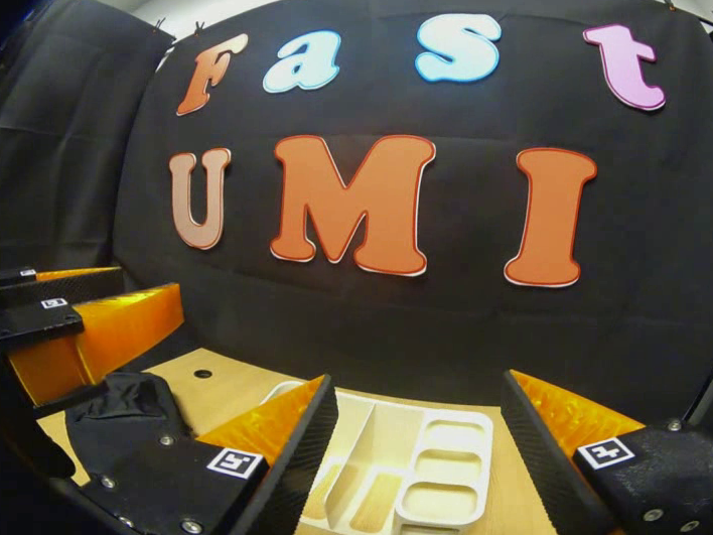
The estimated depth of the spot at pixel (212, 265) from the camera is 84.6 cm.
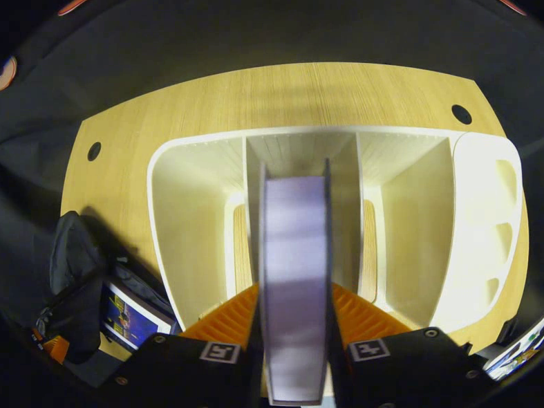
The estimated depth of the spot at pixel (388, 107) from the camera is 32.6 cm.
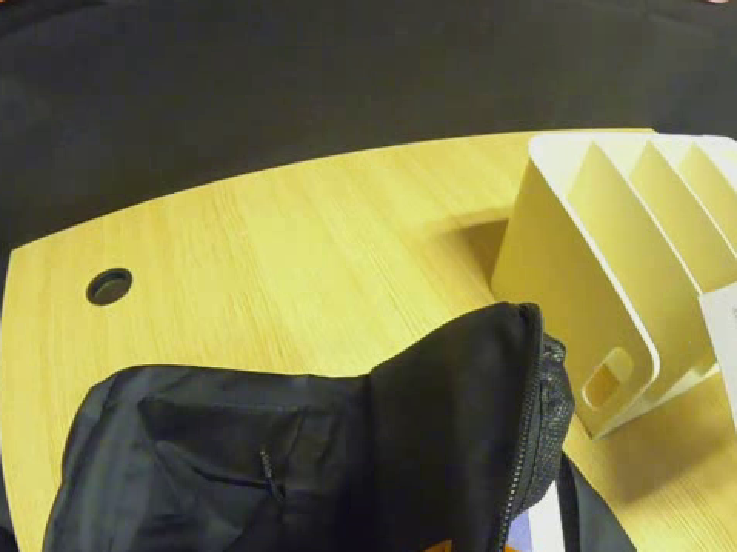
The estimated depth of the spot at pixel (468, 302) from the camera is 49.6 cm.
